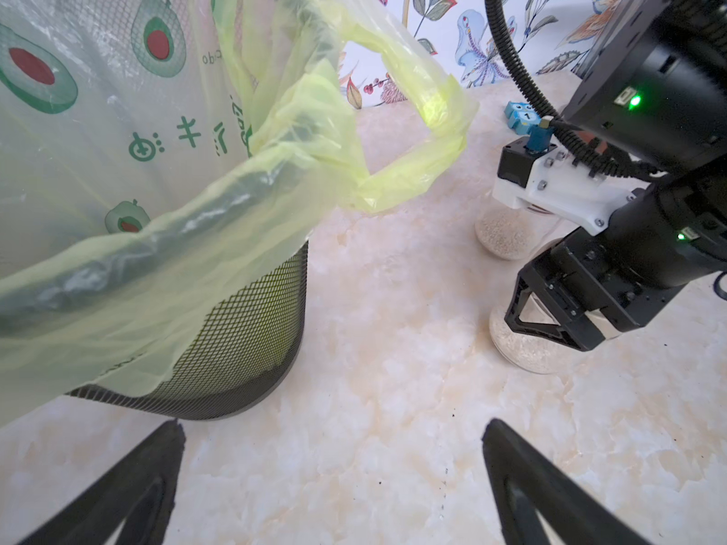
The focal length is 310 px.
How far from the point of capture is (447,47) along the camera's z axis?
549 mm

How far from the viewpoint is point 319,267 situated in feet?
1.26

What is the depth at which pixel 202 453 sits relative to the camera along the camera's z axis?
0.27 m

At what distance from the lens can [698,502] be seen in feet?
1.01

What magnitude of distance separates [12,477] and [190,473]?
0.508 feet

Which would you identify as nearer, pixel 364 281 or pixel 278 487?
pixel 278 487

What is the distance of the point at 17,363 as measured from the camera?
0.221 ft

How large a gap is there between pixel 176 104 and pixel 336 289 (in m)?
0.23

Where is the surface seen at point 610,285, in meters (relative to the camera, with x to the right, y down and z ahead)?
(0.149, 0.007, 0.203)

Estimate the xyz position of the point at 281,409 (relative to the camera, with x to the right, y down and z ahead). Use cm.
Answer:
(-8.2, 12.7, 30.0)

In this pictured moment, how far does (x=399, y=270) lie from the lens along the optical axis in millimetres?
395

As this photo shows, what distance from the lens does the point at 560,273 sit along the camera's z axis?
0.22m

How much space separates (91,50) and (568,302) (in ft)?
1.16

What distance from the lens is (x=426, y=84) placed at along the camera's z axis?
19.4 centimetres

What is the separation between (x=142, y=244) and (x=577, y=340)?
9.83 inches

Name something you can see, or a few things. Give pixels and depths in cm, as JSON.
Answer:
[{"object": "blue owl-faced block", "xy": [521, 114], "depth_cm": 56.5}, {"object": "yellow-green bin liner", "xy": [44, 155], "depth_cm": 18.5}]

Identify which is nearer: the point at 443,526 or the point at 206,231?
the point at 206,231

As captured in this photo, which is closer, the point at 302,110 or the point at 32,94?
the point at 302,110
